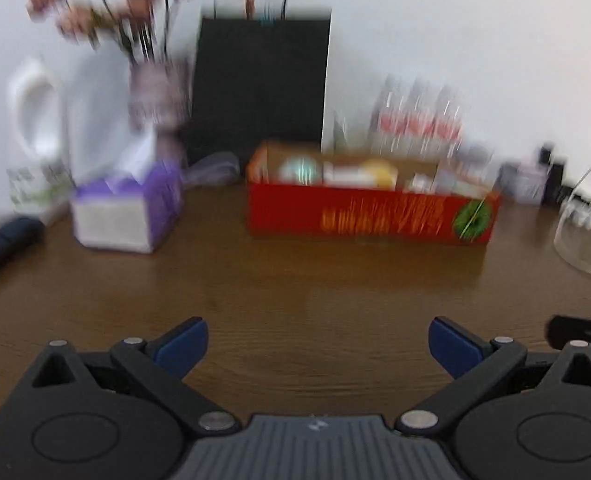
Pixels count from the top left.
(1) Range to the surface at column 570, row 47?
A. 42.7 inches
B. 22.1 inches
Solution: B
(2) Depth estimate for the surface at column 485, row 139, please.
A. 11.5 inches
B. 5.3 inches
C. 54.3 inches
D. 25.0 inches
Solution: D
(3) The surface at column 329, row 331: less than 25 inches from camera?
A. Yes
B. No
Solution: A
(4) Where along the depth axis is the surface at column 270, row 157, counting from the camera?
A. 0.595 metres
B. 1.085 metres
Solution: A
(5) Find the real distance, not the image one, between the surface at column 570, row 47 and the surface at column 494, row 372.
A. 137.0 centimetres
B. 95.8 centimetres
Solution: B
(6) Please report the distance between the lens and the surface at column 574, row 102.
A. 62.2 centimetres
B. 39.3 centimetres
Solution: A
